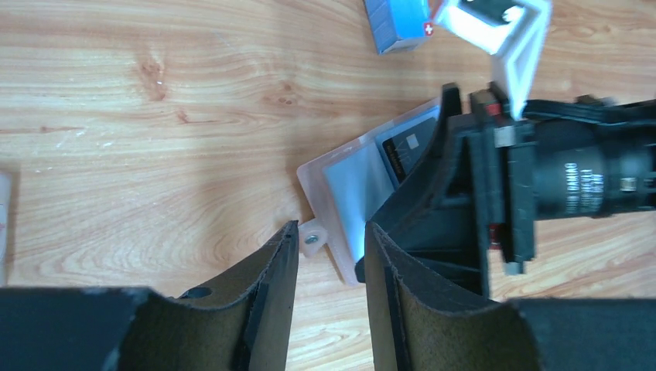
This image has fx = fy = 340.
What's the camera's distance to pixel (629, 254)?
[A] 8.8 inches
[B] 16.6 inches
B
Between pixel (633, 233) and pixel (197, 228), what's closest to the camera?
[A] pixel (633, 233)
[B] pixel (197, 228)
B
I'd like the distance from the camera to pixel (551, 190).
[A] 6.5 inches
[B] 3.6 inches
A
how far away is pixel (337, 105) from the camera in this shot
[A] 10.6 inches
[B] 16.6 inches
A
the depth at pixel (87, 229)?
[A] 3.9 inches
[B] 32.9 inches
[C] 7.9 inches
[D] 16.2 inches
C
What's the distance to pixel (469, 260) from the camera position?
[A] 7.0 inches
[B] 10.1 inches
[C] 14.5 inches
[D] 20.9 inches
A
For the log: distance between pixel (337, 105) and pixel (633, 233)?
[A] 8.4 inches
[B] 17.1 inches
B
